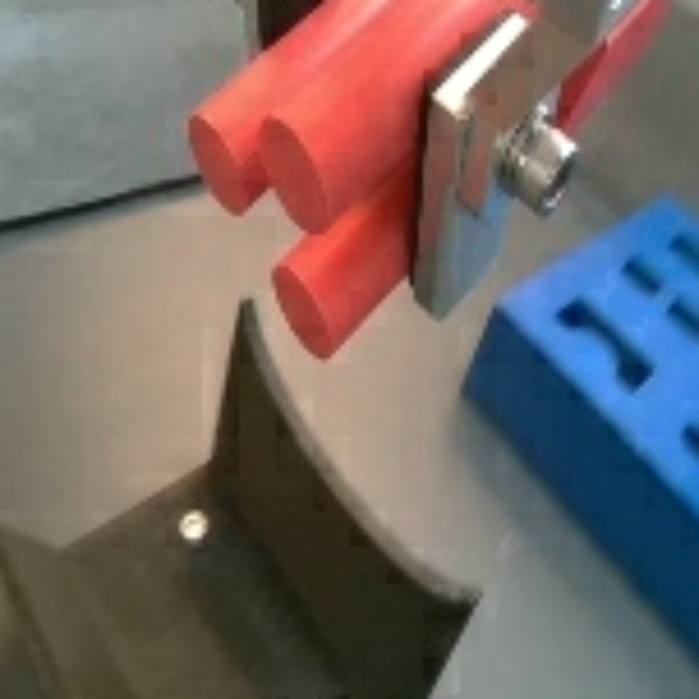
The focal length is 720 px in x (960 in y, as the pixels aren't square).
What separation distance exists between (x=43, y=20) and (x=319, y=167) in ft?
1.120

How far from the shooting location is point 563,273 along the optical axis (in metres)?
0.414

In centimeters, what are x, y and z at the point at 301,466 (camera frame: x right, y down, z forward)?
(-1.8, 3.3, 26.9)

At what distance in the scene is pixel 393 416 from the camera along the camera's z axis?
0.378m

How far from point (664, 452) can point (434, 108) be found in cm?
27.9

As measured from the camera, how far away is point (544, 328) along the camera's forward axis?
37.5 cm

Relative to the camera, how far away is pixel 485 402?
1.303 feet

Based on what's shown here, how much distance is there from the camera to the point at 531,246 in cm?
52.9

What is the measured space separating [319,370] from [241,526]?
0.099 m

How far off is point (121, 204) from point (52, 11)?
0.284 feet

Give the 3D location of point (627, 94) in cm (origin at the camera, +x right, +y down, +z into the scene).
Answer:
(22.6, -15.6, 58.0)

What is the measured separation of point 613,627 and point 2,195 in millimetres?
342

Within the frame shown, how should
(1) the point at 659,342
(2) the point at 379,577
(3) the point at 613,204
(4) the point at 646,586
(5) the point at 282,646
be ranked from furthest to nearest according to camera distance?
(3) the point at 613,204, (1) the point at 659,342, (4) the point at 646,586, (5) the point at 282,646, (2) the point at 379,577

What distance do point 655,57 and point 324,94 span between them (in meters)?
0.537

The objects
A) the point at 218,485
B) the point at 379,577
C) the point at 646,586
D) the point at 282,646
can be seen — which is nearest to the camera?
the point at 379,577

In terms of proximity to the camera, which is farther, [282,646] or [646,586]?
[646,586]

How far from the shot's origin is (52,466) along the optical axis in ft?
0.975

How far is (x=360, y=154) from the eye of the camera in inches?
4.27

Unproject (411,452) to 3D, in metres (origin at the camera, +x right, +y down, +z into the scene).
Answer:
(0.031, 0.039, 0.367)

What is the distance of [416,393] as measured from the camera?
0.394 metres

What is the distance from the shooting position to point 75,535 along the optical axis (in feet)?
0.926

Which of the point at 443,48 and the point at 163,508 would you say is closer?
the point at 443,48

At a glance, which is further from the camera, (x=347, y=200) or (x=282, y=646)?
(x=282, y=646)
